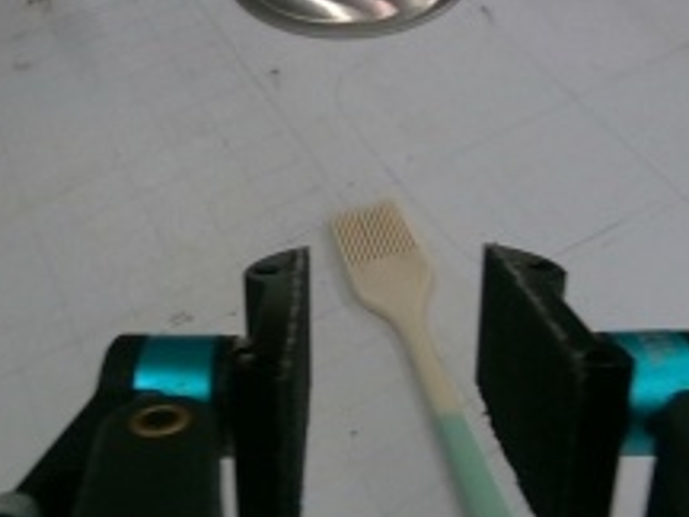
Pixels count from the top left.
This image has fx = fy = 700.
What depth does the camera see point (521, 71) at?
~34.8 centimeters
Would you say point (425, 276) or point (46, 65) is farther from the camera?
point (46, 65)
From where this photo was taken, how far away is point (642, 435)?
~7.7 centimeters
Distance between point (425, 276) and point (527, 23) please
~17.2 centimeters
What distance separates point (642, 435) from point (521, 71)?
~29.8 centimeters
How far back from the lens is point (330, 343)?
~26.6 centimeters
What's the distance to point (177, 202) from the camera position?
~30.9 centimeters
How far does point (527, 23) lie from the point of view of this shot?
~36.9 centimeters
